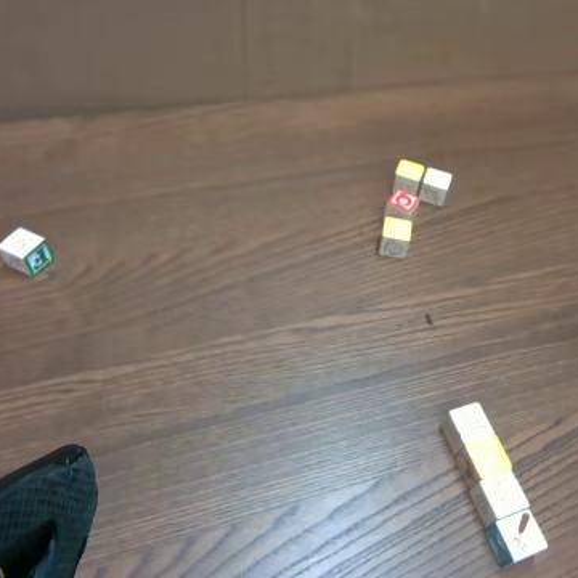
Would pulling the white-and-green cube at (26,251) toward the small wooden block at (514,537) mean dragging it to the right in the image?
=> yes
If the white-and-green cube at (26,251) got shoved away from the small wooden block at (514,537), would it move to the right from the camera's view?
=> no
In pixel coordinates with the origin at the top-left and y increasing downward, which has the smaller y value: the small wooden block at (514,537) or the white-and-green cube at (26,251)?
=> the white-and-green cube
